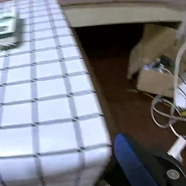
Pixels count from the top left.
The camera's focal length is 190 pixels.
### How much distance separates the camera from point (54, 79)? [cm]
26.1 centimeters

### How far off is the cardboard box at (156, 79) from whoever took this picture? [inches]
32.2 inches

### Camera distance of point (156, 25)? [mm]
923 millimeters

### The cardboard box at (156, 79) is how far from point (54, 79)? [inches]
25.8 inches

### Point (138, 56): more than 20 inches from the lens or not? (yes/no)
Yes

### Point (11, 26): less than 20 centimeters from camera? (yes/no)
No

